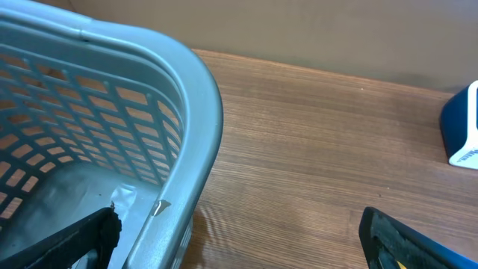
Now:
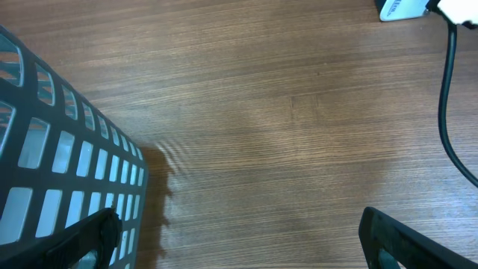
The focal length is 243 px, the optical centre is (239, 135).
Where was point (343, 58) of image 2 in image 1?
[407, 188]
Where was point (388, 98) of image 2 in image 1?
[450, 244]
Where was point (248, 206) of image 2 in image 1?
out of view
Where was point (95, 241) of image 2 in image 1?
on the gripper
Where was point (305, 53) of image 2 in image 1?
[369, 172]
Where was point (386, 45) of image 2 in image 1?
[452, 188]
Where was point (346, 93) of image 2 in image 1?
hidden
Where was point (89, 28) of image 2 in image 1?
hidden
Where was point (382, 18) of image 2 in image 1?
[451, 161]
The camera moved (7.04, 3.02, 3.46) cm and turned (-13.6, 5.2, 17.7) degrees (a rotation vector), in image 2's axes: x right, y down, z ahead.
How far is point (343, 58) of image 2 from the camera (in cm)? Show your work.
Same point in image 1: (407, 188)
Lens distortion: small
With the camera's turn undone = (407, 188) rotated by (13.6, -5.2, -17.7) degrees = (376, 82)
Disparity in x = 376 - 343 = 33 px
Pixels from centre = 376 - 239 = 137 px
Depth = (focal length × move right - pixels from centre × move ahead) / disparity = (243 × 7.04 - 137 × 3.46) / 33 = (1710.72 - 474.02) / 33 = 1236.7 / 33 = 37.5 cm
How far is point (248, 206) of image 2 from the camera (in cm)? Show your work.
Same point in image 1: out of view, so can't triangulate
Estimated depth ≈ 31.8 cm
